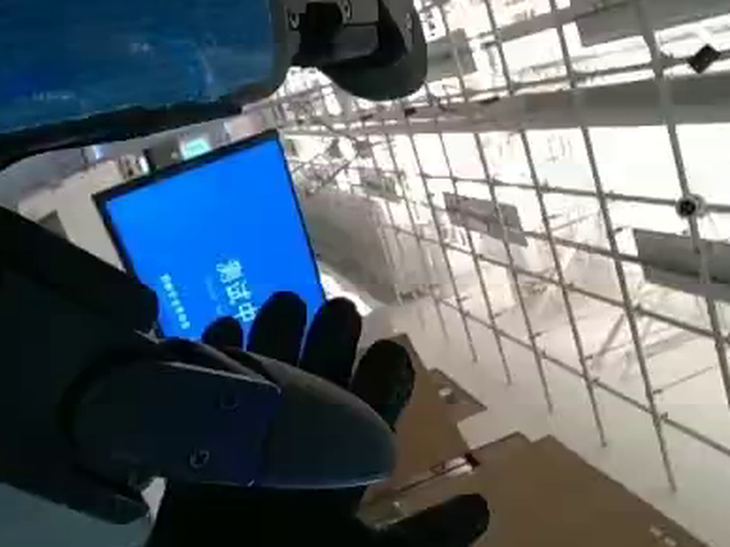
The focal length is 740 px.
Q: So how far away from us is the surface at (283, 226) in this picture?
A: 1.25 meters
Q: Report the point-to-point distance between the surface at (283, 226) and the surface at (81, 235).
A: 0.33 meters
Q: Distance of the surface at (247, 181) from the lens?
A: 1.22 meters
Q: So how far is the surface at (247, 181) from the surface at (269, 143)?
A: 0.07 meters
